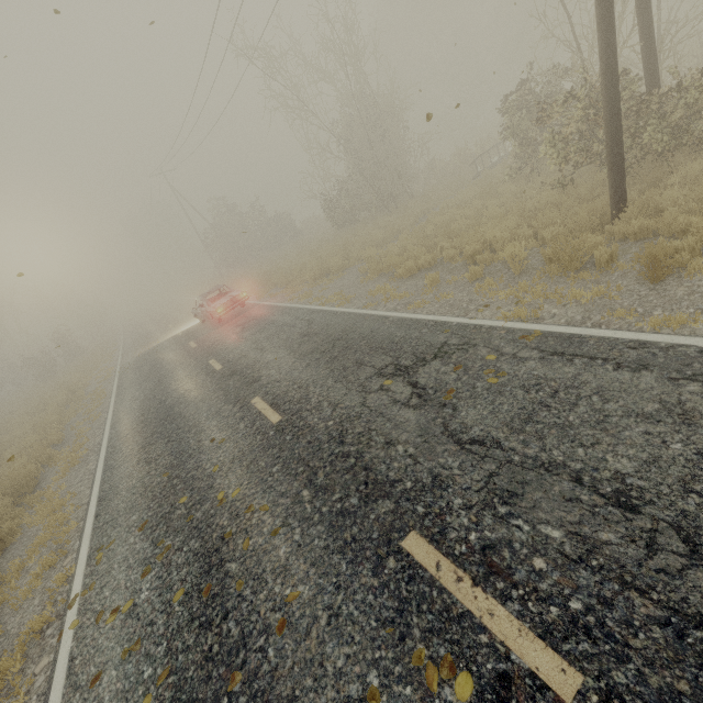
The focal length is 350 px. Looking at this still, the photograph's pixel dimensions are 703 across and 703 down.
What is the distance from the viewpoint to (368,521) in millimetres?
3619

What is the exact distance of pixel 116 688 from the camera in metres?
3.42

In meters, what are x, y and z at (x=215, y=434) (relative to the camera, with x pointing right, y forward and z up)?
(-2.67, 6.91, -1.63)

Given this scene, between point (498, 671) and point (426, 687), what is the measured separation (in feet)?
1.59

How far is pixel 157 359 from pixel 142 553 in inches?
502

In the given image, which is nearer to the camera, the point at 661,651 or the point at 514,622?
the point at 661,651

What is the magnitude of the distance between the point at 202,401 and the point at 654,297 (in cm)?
909

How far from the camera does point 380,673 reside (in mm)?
2510

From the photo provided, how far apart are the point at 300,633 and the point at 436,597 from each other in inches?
48.4

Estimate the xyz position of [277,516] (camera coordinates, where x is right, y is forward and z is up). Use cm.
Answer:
(-90, 427, -201)

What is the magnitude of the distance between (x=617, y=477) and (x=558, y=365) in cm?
174

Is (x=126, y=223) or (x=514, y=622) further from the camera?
(x=126, y=223)

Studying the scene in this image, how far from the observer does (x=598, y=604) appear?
7.52 feet

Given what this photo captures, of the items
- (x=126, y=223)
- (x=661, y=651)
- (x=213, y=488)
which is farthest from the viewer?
(x=126, y=223)

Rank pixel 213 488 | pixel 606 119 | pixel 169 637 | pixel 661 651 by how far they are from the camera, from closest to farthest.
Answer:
1. pixel 661 651
2. pixel 169 637
3. pixel 213 488
4. pixel 606 119

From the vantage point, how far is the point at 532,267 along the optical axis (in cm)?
744

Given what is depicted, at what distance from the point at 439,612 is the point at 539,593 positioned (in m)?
0.73

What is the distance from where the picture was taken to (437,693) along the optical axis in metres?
2.28

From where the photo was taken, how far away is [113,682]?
349cm

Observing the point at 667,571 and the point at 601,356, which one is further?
the point at 601,356

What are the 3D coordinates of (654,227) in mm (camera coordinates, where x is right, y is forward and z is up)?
(5377, 6246, 2196)

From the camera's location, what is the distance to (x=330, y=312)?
34.7 ft
